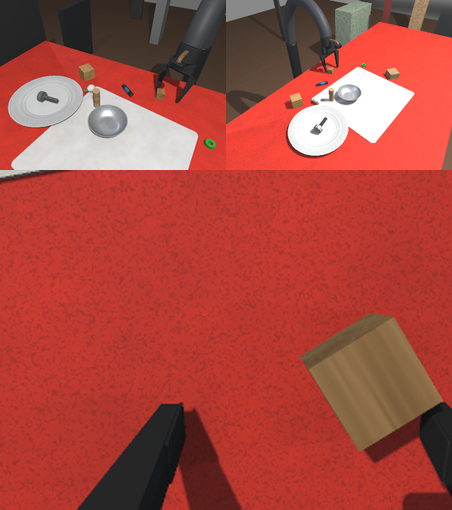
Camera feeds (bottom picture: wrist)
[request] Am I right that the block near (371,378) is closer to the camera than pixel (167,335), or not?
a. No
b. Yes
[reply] b. Yes
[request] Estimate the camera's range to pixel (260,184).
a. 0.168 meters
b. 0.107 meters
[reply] a. 0.168 meters
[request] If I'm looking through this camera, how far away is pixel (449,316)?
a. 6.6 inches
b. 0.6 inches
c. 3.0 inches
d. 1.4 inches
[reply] a. 6.6 inches
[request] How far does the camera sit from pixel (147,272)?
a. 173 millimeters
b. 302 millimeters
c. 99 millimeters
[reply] a. 173 millimeters
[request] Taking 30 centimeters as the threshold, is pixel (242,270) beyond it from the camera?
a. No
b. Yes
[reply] a. No
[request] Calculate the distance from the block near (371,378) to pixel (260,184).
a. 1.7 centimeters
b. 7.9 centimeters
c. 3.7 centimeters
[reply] b. 7.9 centimeters
